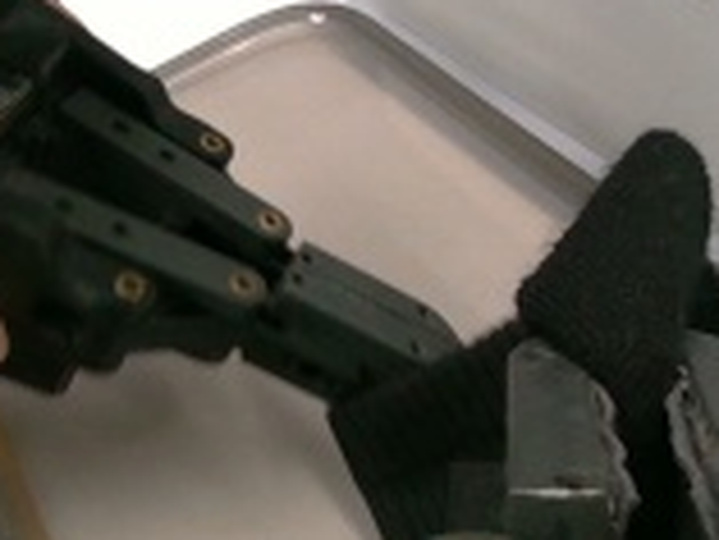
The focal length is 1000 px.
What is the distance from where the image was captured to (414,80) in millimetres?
331

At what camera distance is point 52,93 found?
0.682 ft

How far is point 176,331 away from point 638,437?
0.367ft

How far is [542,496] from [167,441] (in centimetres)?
18.4

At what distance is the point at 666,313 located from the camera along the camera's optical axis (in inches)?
4.17

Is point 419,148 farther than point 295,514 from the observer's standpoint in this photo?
Yes

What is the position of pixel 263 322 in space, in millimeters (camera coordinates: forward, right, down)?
(200, -18, 11)

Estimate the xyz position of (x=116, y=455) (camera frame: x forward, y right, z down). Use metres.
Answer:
(0.251, -0.057, 0.045)

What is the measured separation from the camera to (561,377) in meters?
0.10

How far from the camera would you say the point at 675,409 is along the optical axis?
93 mm

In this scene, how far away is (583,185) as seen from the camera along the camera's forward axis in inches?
10.44

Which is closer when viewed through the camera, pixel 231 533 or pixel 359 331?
pixel 359 331

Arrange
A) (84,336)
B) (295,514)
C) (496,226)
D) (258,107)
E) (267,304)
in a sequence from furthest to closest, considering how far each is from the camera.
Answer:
(258,107), (496,226), (295,514), (267,304), (84,336)

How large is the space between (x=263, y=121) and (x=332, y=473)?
0.15 m

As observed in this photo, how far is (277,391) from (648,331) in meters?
0.16

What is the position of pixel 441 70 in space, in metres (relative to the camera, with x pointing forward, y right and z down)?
(0.323, 0.027, -0.063)

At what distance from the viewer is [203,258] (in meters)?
0.20

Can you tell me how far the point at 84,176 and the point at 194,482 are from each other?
7.4cm

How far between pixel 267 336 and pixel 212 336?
0.036ft

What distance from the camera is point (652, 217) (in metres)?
0.12

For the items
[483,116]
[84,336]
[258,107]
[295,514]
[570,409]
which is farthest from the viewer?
[258,107]

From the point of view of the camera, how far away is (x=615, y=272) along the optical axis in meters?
0.11

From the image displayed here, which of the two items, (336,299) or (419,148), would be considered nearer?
(336,299)
